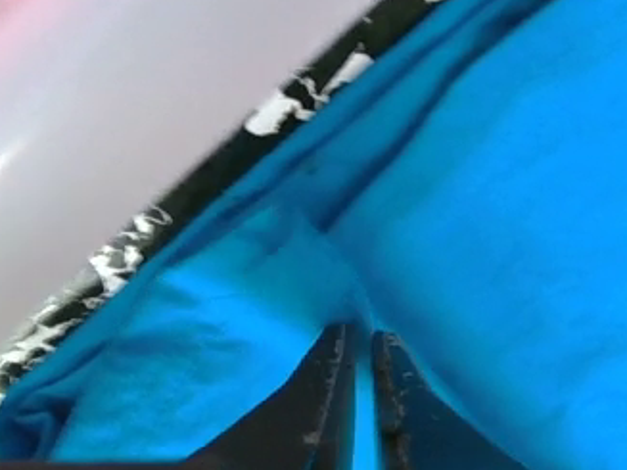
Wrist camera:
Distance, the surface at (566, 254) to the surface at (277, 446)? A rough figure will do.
Roughly 13 cm in a straight line.

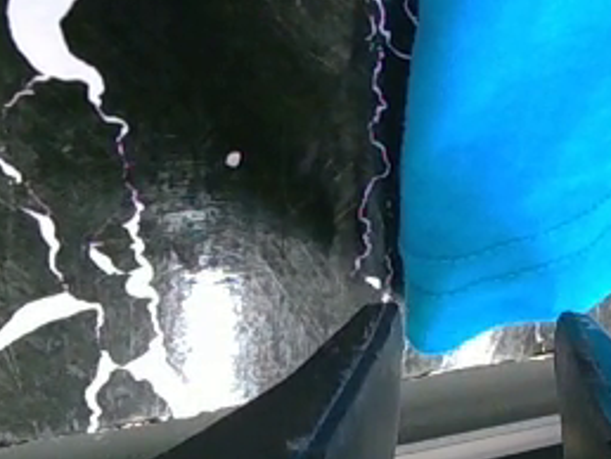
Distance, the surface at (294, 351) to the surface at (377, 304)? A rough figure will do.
Roughly 2 cm in a straight line.

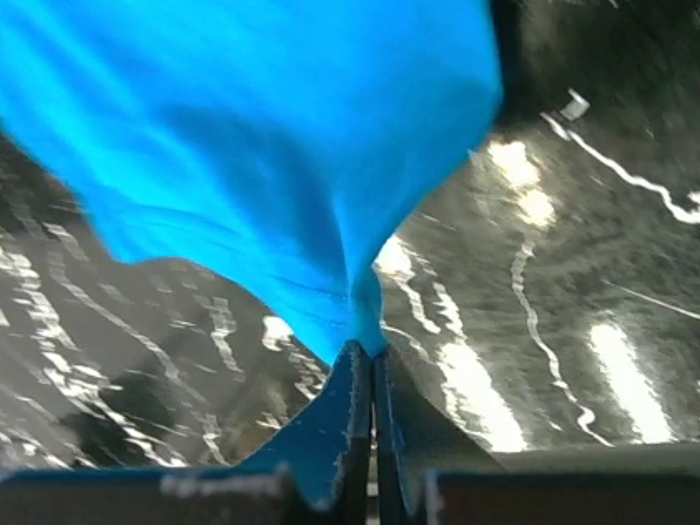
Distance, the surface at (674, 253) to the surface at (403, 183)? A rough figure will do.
Roughly 7 cm in a straight line.

